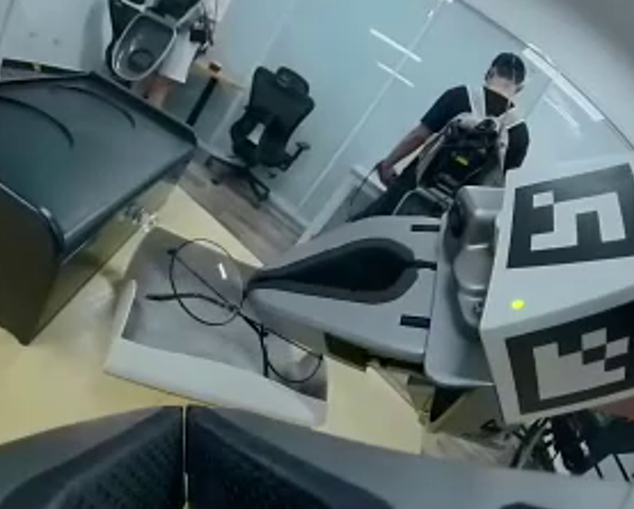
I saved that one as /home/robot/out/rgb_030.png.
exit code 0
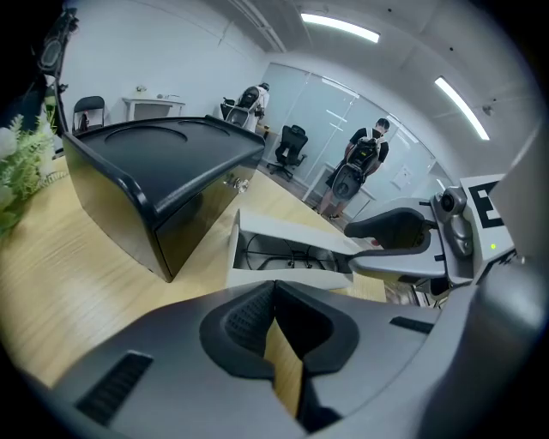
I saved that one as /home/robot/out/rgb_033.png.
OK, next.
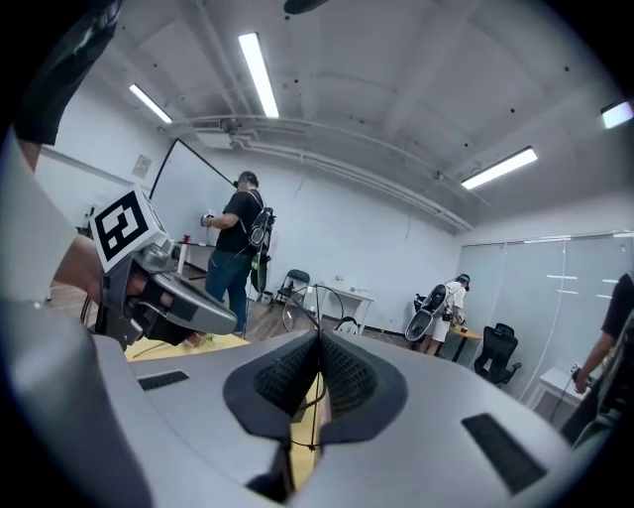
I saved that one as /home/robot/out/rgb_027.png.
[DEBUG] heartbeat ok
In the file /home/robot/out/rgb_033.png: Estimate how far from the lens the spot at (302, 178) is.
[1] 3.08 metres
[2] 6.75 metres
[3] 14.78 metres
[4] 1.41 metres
1
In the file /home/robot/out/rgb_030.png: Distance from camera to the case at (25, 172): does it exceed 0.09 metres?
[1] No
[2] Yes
2
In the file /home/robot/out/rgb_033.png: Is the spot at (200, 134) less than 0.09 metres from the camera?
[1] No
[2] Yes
1
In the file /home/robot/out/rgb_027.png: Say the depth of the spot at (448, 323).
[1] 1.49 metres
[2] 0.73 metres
1
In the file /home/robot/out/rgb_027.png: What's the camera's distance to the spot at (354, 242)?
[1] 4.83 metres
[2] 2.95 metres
2
